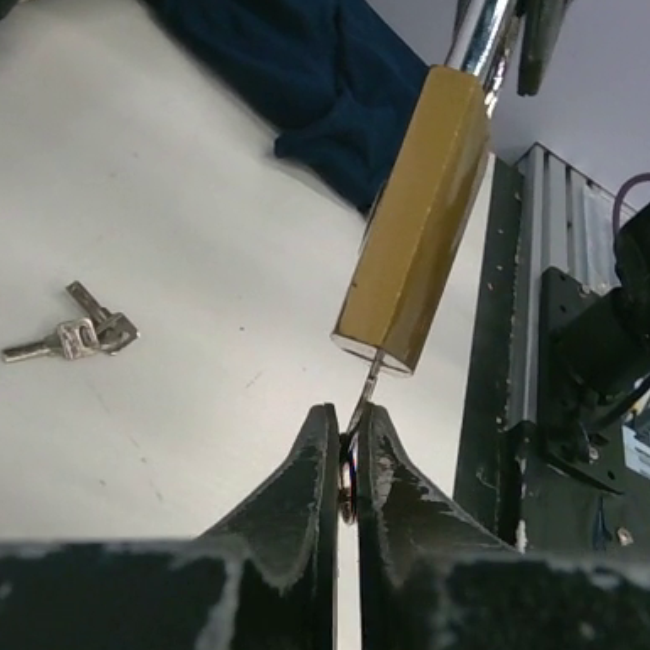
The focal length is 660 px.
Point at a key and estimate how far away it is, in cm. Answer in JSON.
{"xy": [73, 341], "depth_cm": 30.6}
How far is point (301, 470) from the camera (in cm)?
10.3
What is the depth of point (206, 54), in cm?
48.4
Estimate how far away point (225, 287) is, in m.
0.38
